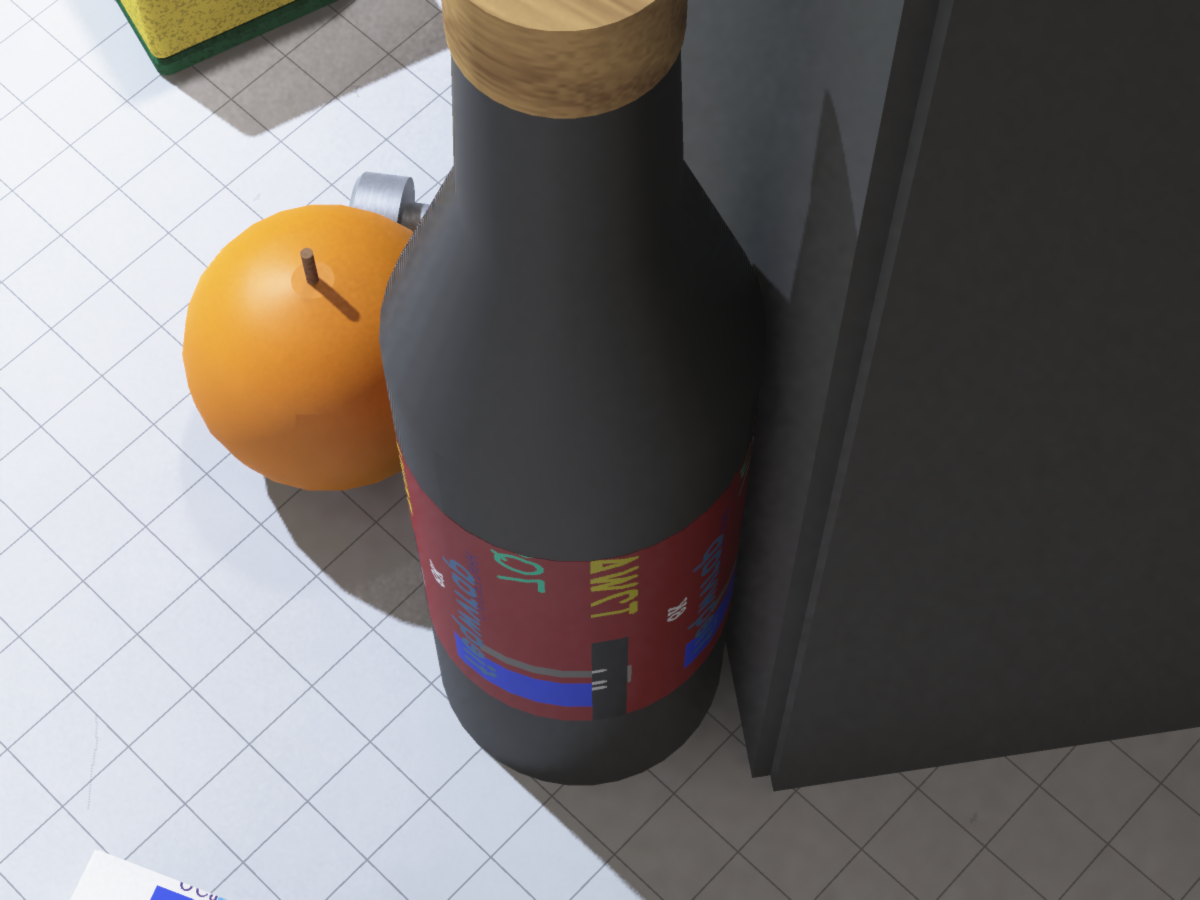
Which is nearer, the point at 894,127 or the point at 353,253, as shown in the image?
the point at 894,127

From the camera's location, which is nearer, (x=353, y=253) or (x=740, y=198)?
(x=740, y=198)

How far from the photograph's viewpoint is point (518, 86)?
0.259m

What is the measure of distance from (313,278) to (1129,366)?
0.190 meters

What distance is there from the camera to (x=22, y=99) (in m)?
0.525

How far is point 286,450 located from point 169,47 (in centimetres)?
12.8

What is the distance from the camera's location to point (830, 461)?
1.042 feet

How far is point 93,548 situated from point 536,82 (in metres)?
0.246

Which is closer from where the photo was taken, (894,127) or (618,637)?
(894,127)

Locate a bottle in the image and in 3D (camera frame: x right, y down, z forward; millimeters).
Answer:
(574, 391), at (-4, -8, 310)

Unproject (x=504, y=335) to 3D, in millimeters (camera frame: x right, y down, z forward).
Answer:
(-13, -16, 305)

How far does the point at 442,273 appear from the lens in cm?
30.9

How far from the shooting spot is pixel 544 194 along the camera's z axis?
278 millimetres

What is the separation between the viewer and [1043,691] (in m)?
0.417

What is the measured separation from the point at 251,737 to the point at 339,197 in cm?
13.3

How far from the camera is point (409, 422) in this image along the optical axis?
1.083 feet

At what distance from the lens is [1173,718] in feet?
1.461

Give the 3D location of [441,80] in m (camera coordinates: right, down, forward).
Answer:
(-0.038, -0.089, 0.527)
